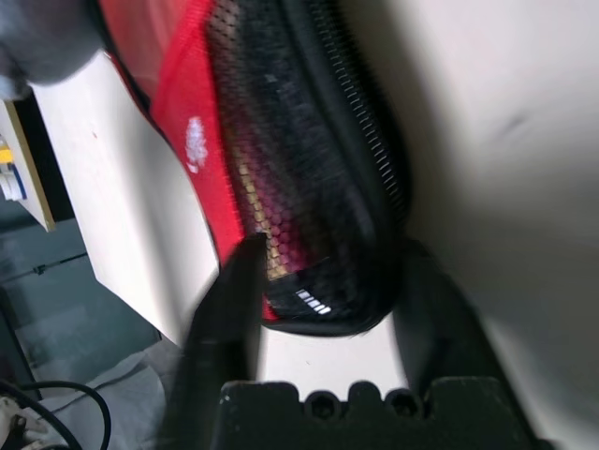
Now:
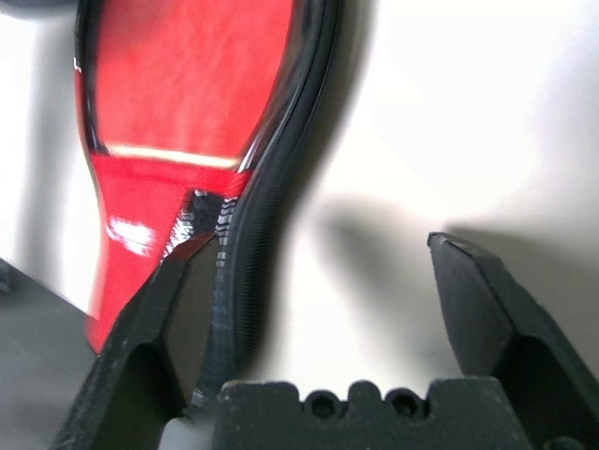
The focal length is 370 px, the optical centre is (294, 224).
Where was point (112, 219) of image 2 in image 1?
hidden
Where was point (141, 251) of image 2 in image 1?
hidden
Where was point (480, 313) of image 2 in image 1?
on the gripper
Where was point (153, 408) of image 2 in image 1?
on the gripper
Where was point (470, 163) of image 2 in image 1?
out of view
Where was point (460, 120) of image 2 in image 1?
out of view
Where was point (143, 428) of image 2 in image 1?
on the gripper
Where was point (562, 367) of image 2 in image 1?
on the gripper
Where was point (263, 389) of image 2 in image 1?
on the gripper
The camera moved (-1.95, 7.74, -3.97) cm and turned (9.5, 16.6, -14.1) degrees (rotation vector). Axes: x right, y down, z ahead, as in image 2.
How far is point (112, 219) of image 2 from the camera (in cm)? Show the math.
In image 1: hidden, so can't triangulate
Depth ≈ 19.9 cm
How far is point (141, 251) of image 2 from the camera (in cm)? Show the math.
In image 1: hidden, so can't triangulate
Depth ≈ 18.5 cm
